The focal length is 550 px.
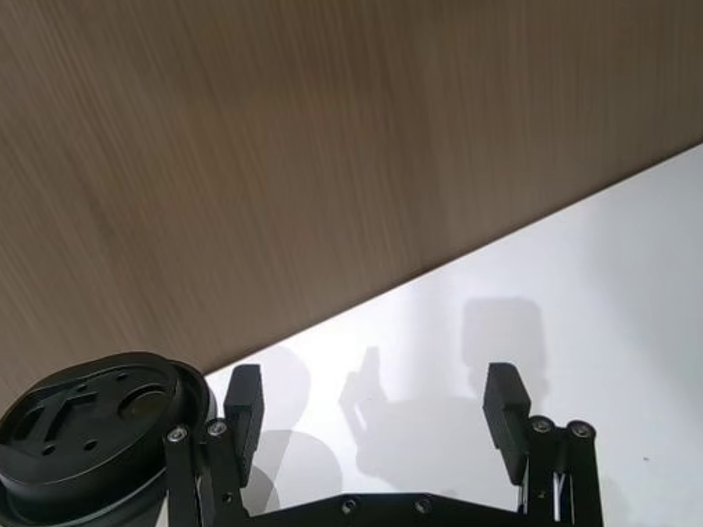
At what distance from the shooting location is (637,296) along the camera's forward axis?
0.367 metres

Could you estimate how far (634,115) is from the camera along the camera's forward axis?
0.485 m

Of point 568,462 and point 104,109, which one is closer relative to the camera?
point 568,462

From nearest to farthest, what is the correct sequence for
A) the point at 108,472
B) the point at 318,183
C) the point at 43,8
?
the point at 108,472
the point at 43,8
the point at 318,183

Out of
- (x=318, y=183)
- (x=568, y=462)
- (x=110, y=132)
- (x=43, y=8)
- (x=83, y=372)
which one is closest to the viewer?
(x=568, y=462)

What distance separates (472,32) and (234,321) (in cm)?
26.5

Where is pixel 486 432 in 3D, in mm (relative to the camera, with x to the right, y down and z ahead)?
(75, 93, 299)

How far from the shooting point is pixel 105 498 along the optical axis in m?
0.184

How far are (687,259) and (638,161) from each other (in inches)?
6.16

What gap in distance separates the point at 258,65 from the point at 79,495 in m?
0.250

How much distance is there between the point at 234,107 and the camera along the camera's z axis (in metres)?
0.333

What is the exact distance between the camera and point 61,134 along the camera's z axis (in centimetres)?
29.8

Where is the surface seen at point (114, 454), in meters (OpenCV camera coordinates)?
(-0.082, 0.066, 0.187)

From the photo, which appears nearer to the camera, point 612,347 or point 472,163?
point 612,347

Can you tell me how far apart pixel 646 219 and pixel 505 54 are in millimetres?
180

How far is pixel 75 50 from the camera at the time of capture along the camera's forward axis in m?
0.286

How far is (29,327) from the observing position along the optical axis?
329 mm

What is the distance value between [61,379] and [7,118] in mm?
150

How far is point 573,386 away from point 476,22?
0.253m

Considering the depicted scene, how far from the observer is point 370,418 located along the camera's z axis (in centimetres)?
32.4

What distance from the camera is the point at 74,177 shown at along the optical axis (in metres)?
0.309

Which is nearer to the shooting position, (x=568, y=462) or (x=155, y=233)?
(x=568, y=462)

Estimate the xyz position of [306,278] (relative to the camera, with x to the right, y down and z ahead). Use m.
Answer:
(-0.033, 0.011, 0.403)
